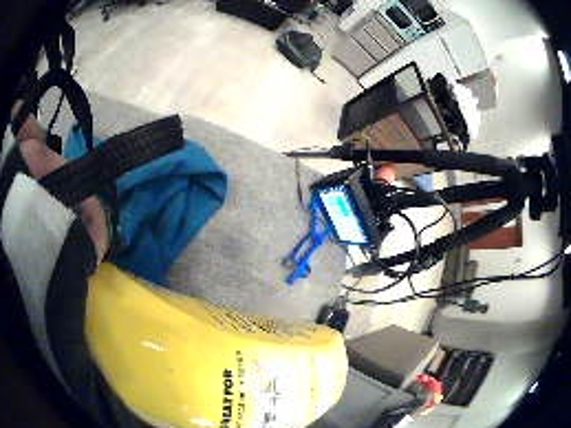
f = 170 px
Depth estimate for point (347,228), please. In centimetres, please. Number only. 28.5
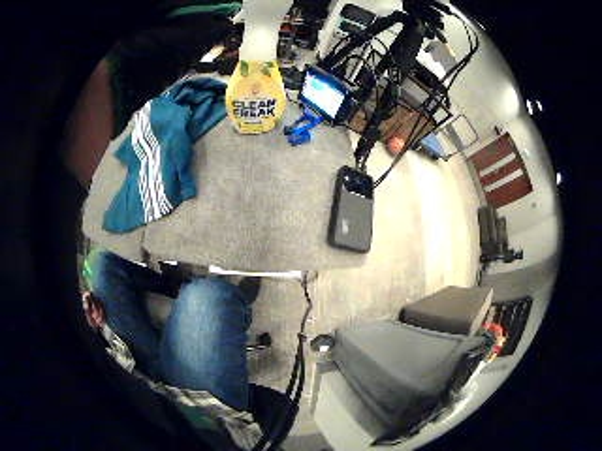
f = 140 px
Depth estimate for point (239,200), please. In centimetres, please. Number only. 20.7
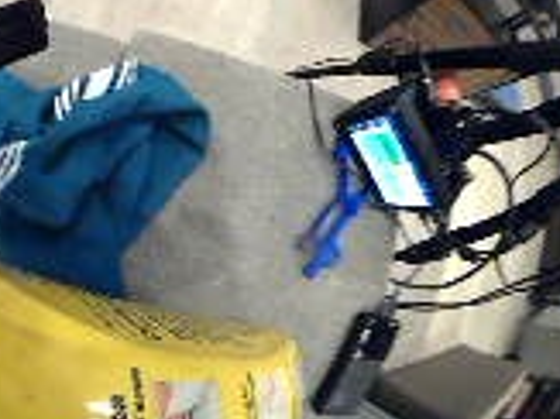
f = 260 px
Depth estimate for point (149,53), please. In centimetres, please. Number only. 20.4
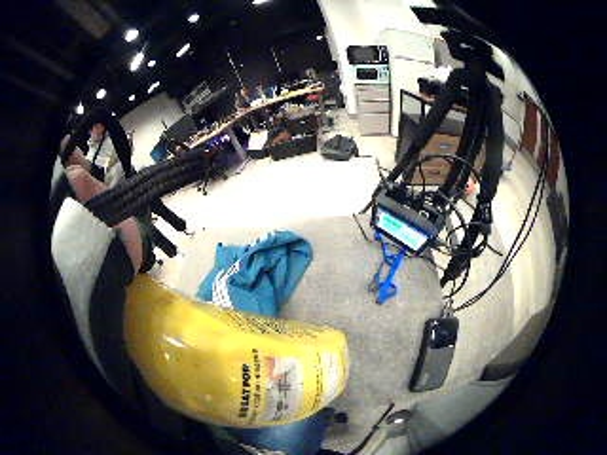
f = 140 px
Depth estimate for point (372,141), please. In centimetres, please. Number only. 157.9
